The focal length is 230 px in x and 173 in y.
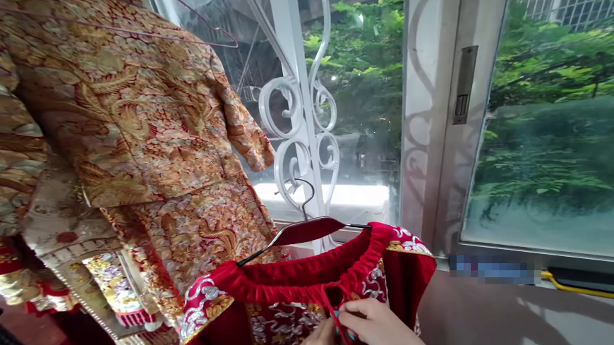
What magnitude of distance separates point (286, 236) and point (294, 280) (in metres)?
0.123

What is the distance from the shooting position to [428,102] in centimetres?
52.8

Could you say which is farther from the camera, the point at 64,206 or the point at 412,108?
the point at 412,108

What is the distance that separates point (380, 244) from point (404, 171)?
32.2cm

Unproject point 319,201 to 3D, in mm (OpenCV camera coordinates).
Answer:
(22, 72, 400)

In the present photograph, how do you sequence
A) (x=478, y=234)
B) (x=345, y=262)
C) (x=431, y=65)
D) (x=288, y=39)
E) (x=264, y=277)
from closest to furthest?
(x=288, y=39) → (x=264, y=277) → (x=345, y=262) → (x=431, y=65) → (x=478, y=234)

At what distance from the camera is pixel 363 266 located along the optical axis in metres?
0.343

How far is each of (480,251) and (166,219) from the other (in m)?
0.852

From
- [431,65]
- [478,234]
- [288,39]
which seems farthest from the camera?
[478,234]

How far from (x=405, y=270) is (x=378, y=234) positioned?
143 mm

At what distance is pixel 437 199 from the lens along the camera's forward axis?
2.006 ft

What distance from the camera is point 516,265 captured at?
0.708 metres

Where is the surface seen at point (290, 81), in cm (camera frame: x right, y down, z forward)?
(-2.2, -14.8, 29.7)

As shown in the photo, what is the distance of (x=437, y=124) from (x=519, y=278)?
28.46 inches

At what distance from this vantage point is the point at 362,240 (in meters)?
0.388

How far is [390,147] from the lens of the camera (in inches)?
24.49

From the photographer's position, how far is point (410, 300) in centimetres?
44.4

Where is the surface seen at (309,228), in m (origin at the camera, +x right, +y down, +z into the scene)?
(0.003, 0.112, 0.326)

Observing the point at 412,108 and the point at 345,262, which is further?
the point at 412,108

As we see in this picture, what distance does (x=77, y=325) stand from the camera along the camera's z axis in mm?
1147

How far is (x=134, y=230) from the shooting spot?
421 mm

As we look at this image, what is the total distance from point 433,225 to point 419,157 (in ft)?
0.870
